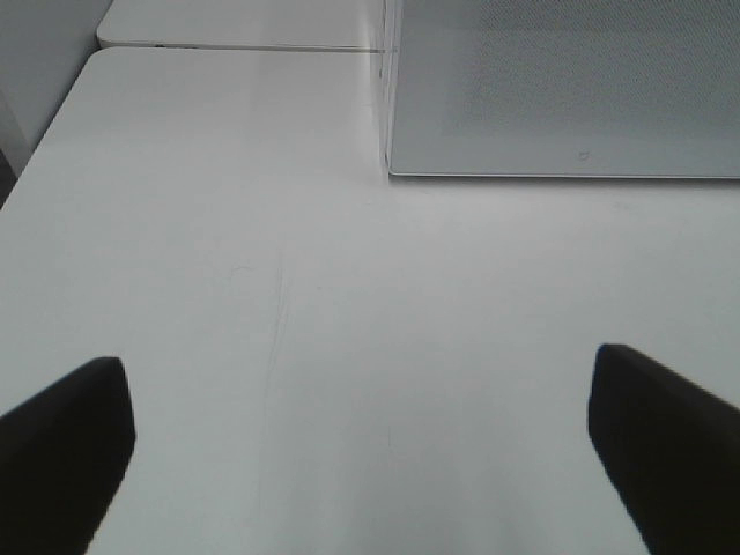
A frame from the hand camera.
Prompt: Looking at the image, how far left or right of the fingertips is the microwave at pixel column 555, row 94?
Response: About 15.6 cm to the right.

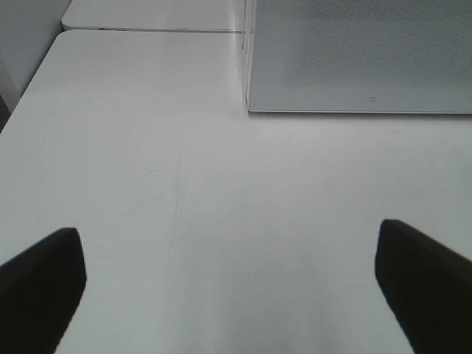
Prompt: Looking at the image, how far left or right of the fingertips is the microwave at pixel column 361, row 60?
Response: About 16.4 cm to the right.

